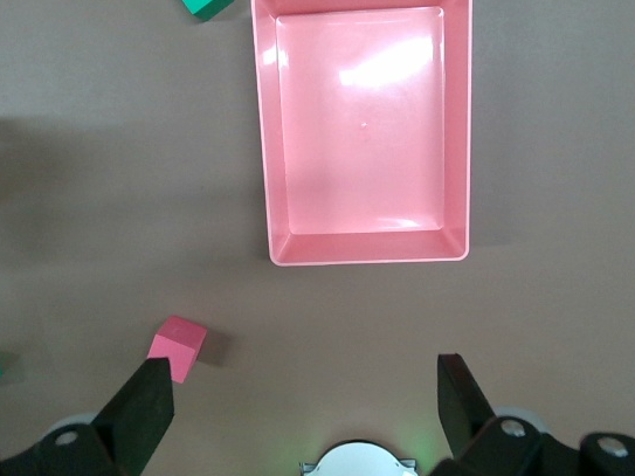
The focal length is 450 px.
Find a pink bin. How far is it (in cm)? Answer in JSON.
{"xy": [364, 61], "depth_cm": 60.2}
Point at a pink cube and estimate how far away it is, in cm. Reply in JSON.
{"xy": [180, 338], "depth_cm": 65.1}
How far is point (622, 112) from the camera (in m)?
0.602
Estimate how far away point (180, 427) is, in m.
0.731
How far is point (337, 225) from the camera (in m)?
0.651
